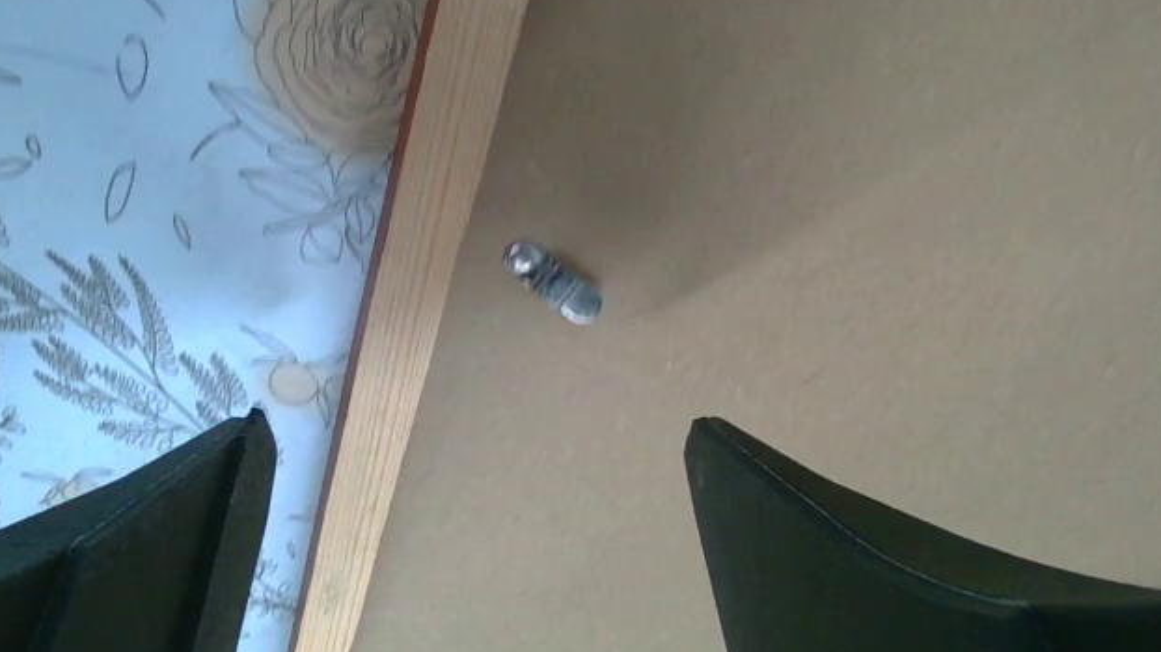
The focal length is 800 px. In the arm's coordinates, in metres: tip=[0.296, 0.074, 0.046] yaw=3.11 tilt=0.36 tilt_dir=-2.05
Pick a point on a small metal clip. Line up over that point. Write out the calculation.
Small metal clip: pixel (548, 278)
Where the gripper would land: (454, 327)
Gap right in the image ≈ 0.021 m
Gap up in the image ≈ 0.012 m
Image right, in the arm's axes = (cos(yaw), sin(yaw)) = (cos(3.11), sin(3.11)) = (-1.000, 0.032)
Image up, in the arm's axes = (-sin(yaw), cos(yaw)) = (-0.032, -1.000)
Move = gap right × image right + gap up × image up = 0.021 × (-1.000, 0.032) + 0.012 × (-0.032, -1.000) = (-0.021, -0.011) m
Goal = tip + move = (0.296, 0.074) + (-0.021, -0.011) = (0.275, 0.063) m
Distance to move = √((-0.021)² + (-0.011)²) = 0.024 m
Lined up already (within 0.02 m)? 0.024 ≥ 0.02, so no
